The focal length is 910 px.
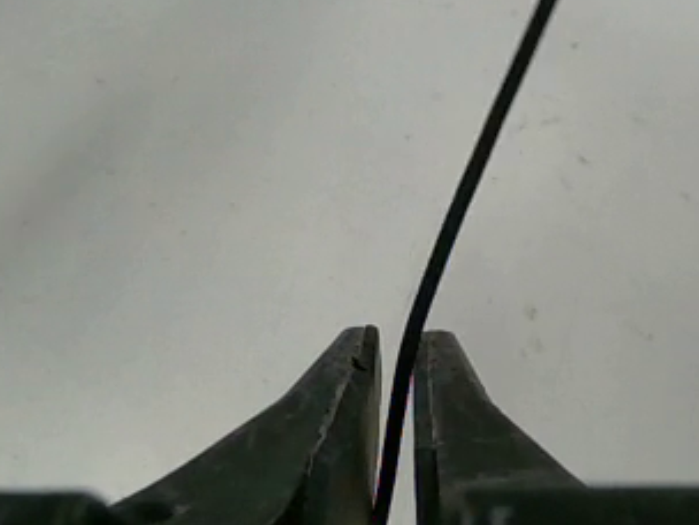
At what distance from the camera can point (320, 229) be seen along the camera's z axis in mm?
376

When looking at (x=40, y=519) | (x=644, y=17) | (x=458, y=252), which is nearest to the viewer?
(x=40, y=519)

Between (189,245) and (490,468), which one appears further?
(189,245)

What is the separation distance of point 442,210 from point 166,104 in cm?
12.7

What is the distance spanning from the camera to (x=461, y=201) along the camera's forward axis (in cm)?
39.6

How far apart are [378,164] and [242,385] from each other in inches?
4.93

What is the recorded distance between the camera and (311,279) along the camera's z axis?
36.2 centimetres

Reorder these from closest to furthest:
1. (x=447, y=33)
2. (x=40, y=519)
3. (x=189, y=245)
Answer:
1. (x=40, y=519)
2. (x=189, y=245)
3. (x=447, y=33)

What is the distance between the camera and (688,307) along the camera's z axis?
0.40 meters

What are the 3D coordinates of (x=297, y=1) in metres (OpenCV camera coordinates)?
(-0.025, -0.129, 0.449)

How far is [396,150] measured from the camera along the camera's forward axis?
1.348 feet

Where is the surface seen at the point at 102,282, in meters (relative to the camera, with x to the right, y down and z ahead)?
(-0.090, 0.007, 0.340)

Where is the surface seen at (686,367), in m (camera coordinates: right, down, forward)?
(0.147, 0.046, 0.383)

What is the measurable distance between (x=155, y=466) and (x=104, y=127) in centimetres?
14.7

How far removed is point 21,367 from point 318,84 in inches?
7.33

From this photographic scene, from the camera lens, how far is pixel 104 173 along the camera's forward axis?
0.37m

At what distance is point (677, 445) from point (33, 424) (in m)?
0.24

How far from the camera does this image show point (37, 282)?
1.095 feet

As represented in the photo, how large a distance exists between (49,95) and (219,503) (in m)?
0.33

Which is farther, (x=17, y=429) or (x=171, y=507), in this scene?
(x=17, y=429)

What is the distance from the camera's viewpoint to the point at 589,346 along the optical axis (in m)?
0.38

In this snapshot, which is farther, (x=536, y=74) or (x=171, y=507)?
(x=536, y=74)

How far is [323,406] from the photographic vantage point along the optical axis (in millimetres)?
107
